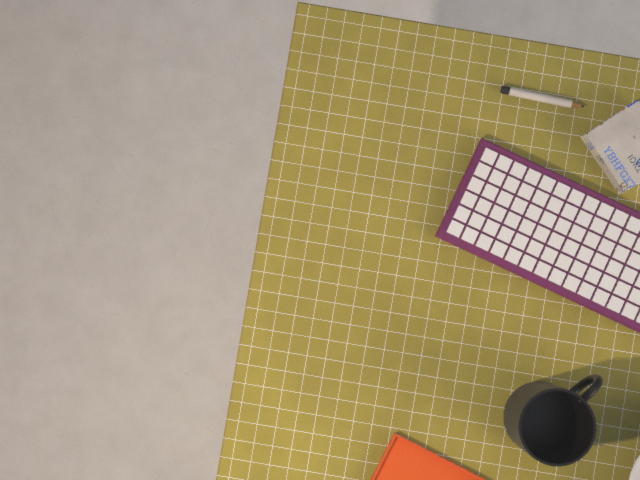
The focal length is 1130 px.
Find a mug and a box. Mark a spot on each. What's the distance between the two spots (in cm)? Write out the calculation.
Mug: pixel (553, 420), depth ≈ 134.1 cm
Box: pixel (618, 147), depth ≈ 133.3 cm
Difference in the image plane ≈ 33.2 cm
Depth difference = 134.1 - 133.3 = 0.8 cm
Total distance = √(difference in the image plane² + depth difference²) = √(33.2² + 0.8²) = 33.2 cm
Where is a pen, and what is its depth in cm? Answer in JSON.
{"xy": [539, 97], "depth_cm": 135.5}
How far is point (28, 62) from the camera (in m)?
2.01
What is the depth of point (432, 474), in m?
1.34
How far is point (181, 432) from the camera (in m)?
1.98
